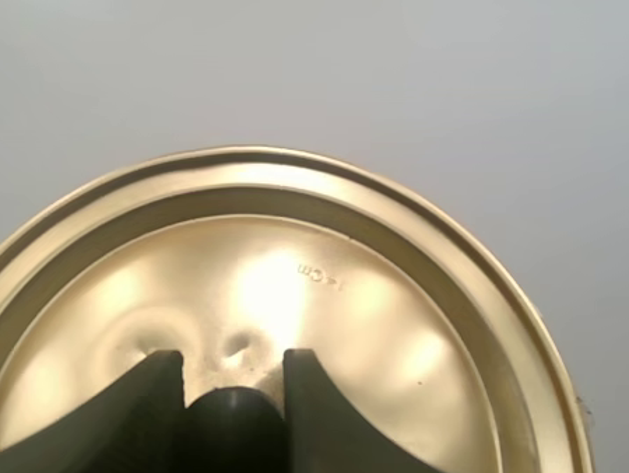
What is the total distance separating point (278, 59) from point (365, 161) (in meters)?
0.104

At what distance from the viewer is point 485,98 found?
1.230ft

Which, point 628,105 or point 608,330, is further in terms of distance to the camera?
point 628,105

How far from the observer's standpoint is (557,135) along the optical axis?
0.366m

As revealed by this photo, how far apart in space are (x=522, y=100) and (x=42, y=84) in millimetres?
345

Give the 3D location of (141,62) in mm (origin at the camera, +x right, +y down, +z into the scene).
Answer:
(-128, -129, 395)

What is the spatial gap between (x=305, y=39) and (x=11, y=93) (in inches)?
8.75

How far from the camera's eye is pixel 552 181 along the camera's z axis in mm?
352

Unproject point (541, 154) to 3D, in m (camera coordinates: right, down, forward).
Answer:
(0.149, -0.054, 0.362)

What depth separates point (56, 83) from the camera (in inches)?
15.54

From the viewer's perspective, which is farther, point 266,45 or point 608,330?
point 266,45

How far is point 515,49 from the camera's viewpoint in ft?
1.261

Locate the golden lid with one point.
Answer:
(241, 323)

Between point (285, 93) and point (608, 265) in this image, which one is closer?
point (608, 265)

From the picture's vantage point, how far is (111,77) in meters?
0.393

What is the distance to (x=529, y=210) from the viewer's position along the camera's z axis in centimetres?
34.2

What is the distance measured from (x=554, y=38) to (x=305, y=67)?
176 mm

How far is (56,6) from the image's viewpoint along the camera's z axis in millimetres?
417
